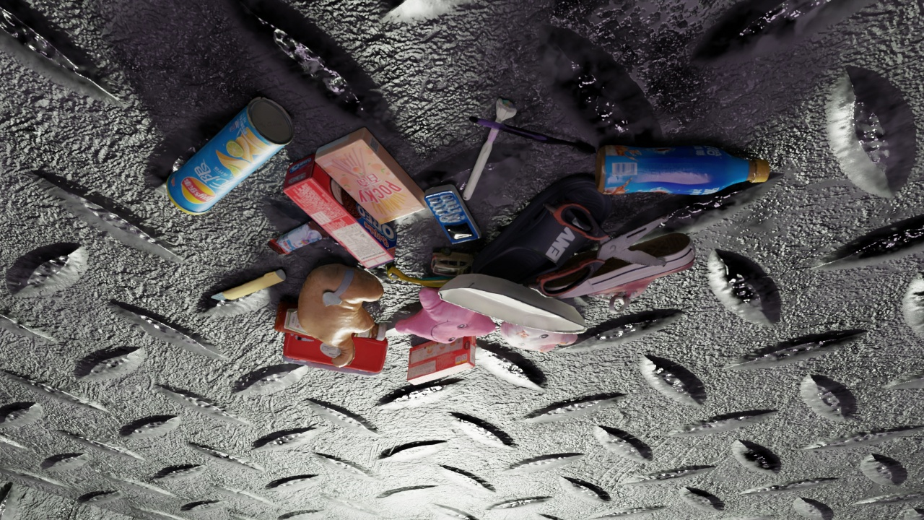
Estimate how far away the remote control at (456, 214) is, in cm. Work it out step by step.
Edges: (435, 186), (467, 241)
Physical size across the view ≈ 9.6 cm
Size in the image = √((467 − 435)² + (241 − 186)²) = 64 px
Focal length ≈ 660 px
Distance = focal length × physical size / size in the image = 660 × 9.6 / 64 = 99.0 cm
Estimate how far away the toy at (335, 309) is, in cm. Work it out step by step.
Edges: (340, 264), (340, 368)
Physical size across the view ≈ 18.4 cm
Size in the image = 368 − 264 = 104 px
Distance = focal length × physical size / size in the image = 660 × 18.4 / 104 = 116.8 cm
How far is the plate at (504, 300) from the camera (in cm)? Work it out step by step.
Edges: (445, 283), (586, 329)
Physical size across the view ≈ 23.9 cm
Size in the image = √((586 − 445)² + (329 − 283)²) = 148 px
Distance = focal length × physical size / size in the image = 660 × 23.9 / 148 = 106.6 cm
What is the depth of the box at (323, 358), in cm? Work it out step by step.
Edges: (283, 344), (385, 359)
Physical size across the view ≈ 20.7 cm
Size in the image = √((385 − 283)² + (359 − 344)²) = 103 px
Distance = focal length × physical size / size in the image = 660 × 20.7 / 103 = 132.6 cm
